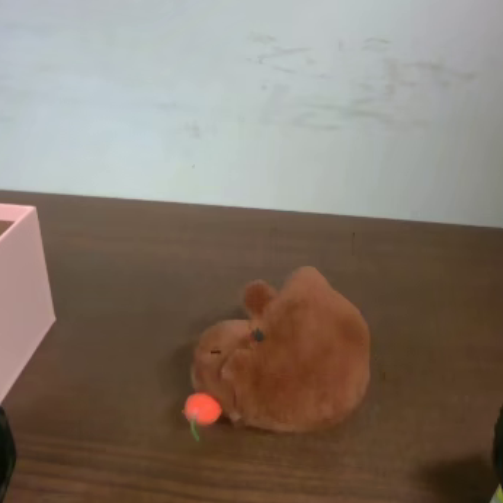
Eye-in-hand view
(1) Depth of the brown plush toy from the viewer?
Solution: ~10.9 inches
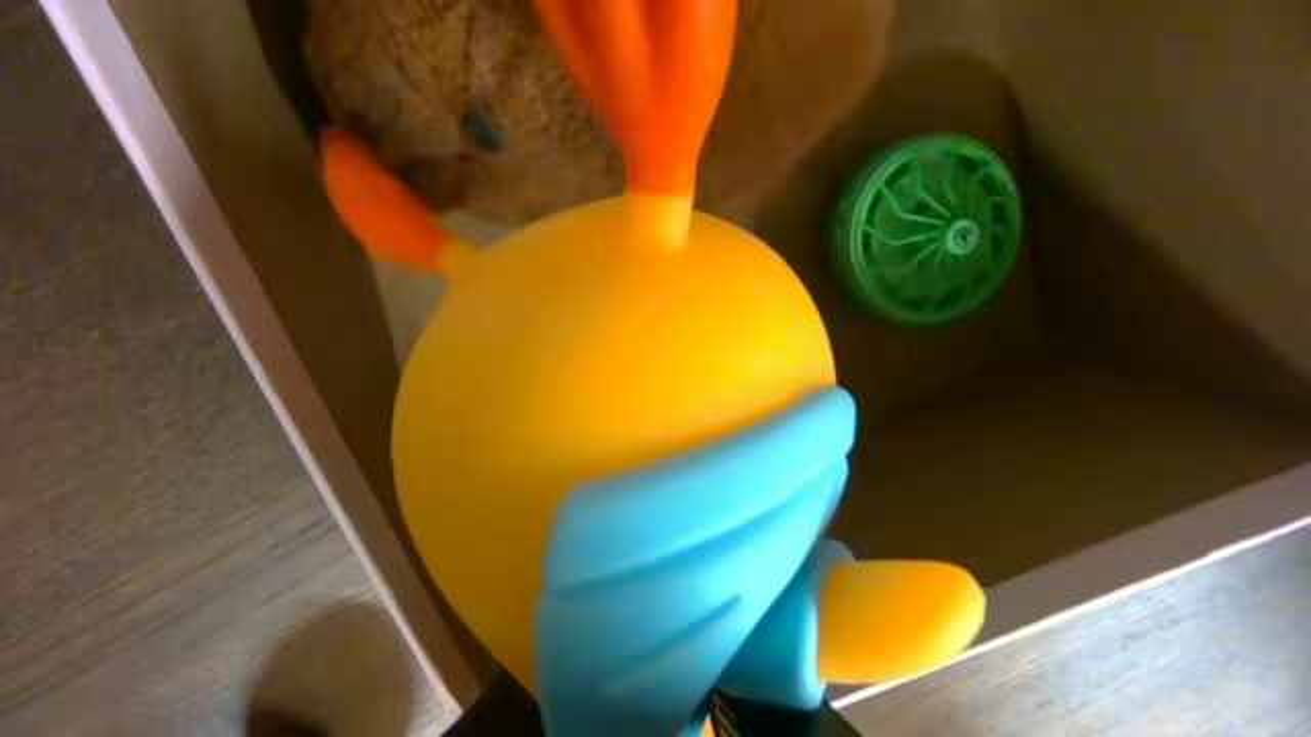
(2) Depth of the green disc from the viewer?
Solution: ~7.0 inches
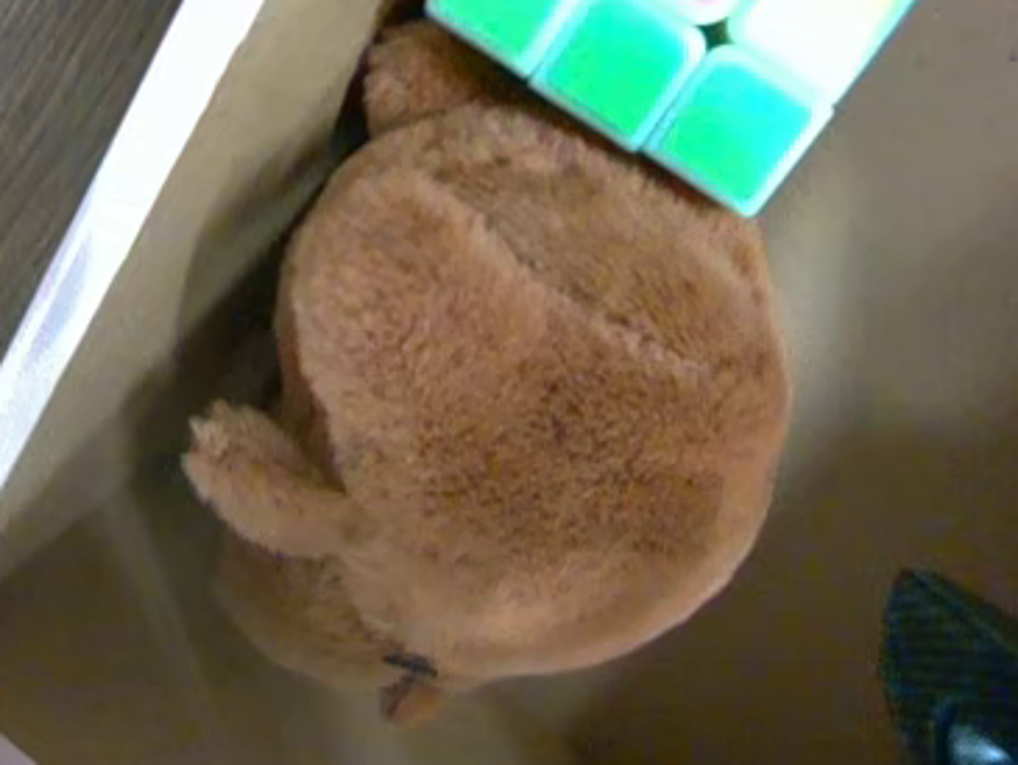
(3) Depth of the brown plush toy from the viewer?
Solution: ~4.7 inches
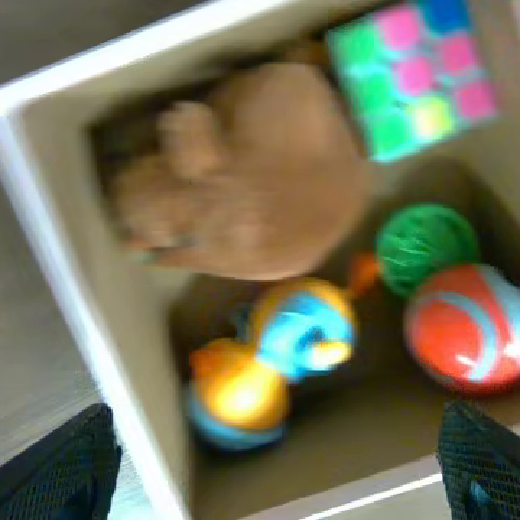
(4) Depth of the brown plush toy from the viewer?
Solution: ~6.9 inches
